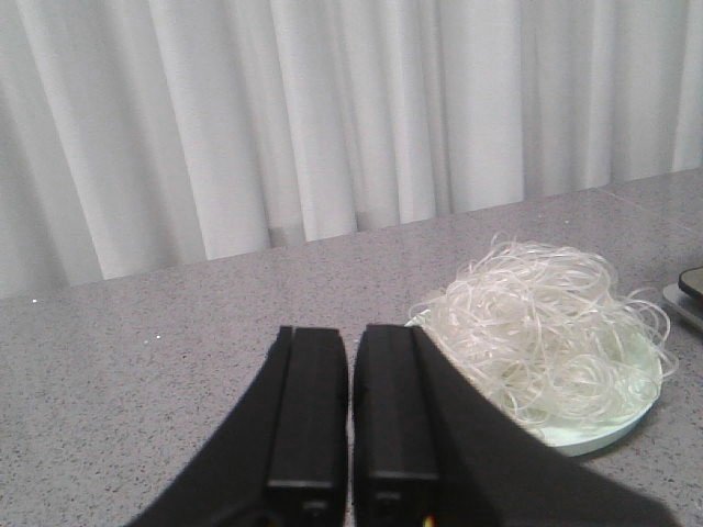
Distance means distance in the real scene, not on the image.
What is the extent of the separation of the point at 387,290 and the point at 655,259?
26.4 centimetres

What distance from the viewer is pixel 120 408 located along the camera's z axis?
16.89 inches

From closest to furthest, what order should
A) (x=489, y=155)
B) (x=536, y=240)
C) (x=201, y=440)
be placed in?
(x=201, y=440), (x=536, y=240), (x=489, y=155)

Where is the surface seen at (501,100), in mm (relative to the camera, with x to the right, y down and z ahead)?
(190, -177, 689)

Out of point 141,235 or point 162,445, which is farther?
point 141,235

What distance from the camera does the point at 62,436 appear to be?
1.337 feet

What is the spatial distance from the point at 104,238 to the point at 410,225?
385mm

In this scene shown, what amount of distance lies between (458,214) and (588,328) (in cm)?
38.6

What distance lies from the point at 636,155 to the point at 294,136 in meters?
0.490

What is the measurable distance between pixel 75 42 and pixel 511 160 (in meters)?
0.544

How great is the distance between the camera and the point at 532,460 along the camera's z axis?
0.069m

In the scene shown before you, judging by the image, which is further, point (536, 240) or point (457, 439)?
point (536, 240)

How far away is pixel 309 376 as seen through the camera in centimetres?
9.5

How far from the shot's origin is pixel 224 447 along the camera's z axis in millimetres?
74

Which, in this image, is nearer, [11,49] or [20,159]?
[11,49]

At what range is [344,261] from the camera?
2.072ft

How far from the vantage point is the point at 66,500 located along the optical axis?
34.7 cm

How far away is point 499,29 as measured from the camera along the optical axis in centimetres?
65.7

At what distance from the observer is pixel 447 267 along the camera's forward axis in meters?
0.581

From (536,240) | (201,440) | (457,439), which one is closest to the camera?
(457,439)

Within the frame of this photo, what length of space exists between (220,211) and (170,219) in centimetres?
7.9

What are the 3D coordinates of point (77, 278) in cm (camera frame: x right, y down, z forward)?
(-36.9, 5.3, 72.9)

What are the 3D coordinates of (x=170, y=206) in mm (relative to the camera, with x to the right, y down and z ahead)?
(-237, -42, 706)
